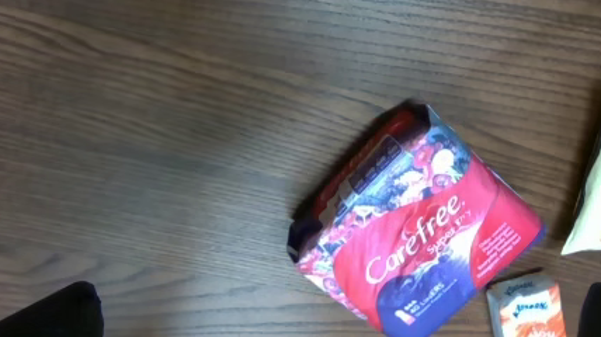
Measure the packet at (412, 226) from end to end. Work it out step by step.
Physical size ≈ 12.6 cm
Edge pixels: (338, 301), (479, 160)
Apparent size = √((479 − 338)² + (301 − 160)²) = 199 px
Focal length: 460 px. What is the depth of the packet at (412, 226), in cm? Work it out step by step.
Depth = focal length × physical size ÷ apparent size = 460 × 12.6 ÷ 199 = 29.1 cm
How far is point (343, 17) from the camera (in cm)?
28.9
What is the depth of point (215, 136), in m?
0.306
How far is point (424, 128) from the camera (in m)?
0.268
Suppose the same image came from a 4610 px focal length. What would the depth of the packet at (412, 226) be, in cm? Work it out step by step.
Depth = focal length × physical size ÷ apparent size = 4610 × 12.6 ÷ 199 = 291.9 cm
